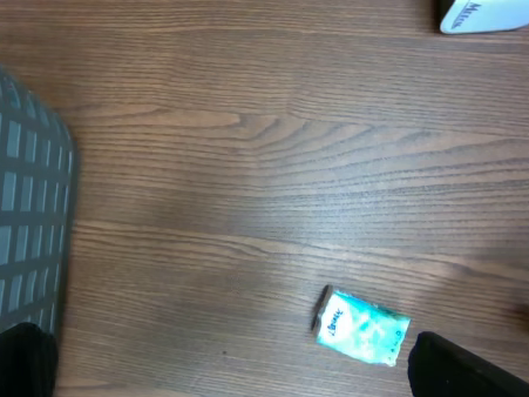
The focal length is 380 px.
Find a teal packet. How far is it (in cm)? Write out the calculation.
Position in the image: (361, 329)
Edges: (318, 311), (400, 345)
Apparent size = √((400 - 318)² + (345 - 311)²) = 89 px
True size ≈ 7.7 cm
Depth = focal length · true size / apparent size = 380 · 7.7 / 89 = 32.9 cm
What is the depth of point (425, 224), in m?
0.368
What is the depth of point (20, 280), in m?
0.281
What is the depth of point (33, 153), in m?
0.283
